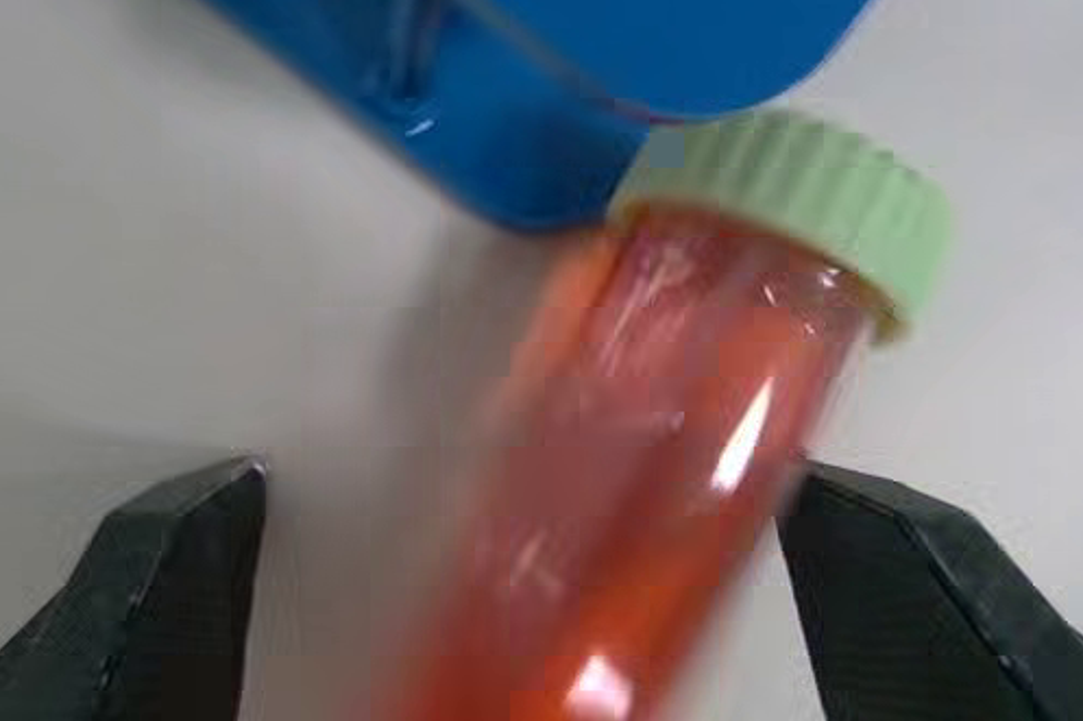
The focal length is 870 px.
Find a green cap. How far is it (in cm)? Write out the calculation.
Location: (781, 170)
Edges: (648, 139), (941, 257)
Size in the image = √((941 − 648)² + (257 − 139)²) = 316 px
Real size ≈ 3.4 cm
Depth = focal length × real size ÷ size in the image = 870 × 3.4 ÷ 316 = 9.4 cm
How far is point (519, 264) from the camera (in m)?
0.110
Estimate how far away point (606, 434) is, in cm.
9.5
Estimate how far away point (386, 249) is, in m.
0.107
